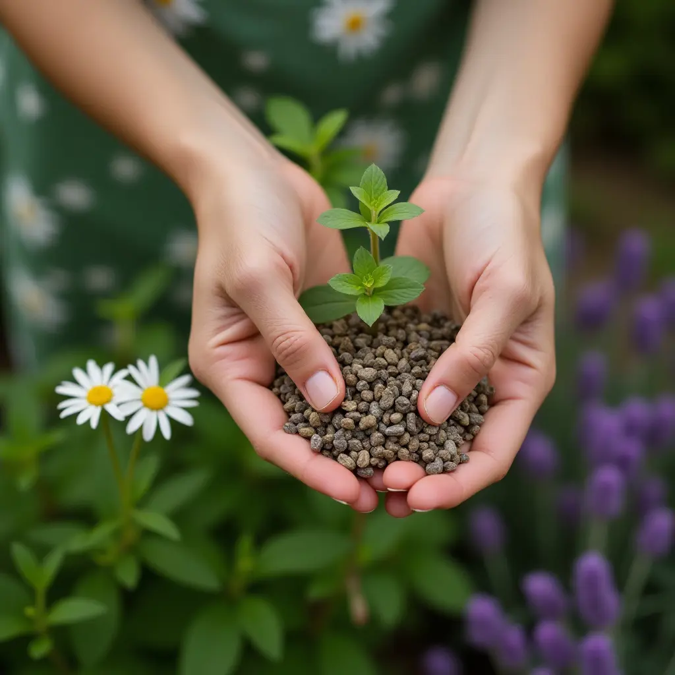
Along the camera's viewing axis, the handful of seeds is 22 inches out.
Seen from the camera, the green leafy plant seen at <367, 264> lies at a depth of 22 inches.
Along the camera's viewing axis, the green leaf seen at <302, 552> is 23 inches out.
From where the picture was taken, the spot at pixel <530, 14> is about 25 inches away.
The spot at pixel <552, 22> appears at a camera distance of 25 inches.
With the spot at pixel <412, 560> set to zero depth, the spot at pixel <142, 233> sits at 4 inches.
The distance separating the spot at pixel <142, 233> and the green leafy plant seen at <367, 264> is roughly 11 inches.
The straight-line distance between the handful of seeds seen at <385, 397> and the green leaf seen at <302, 552> is 4 inches.
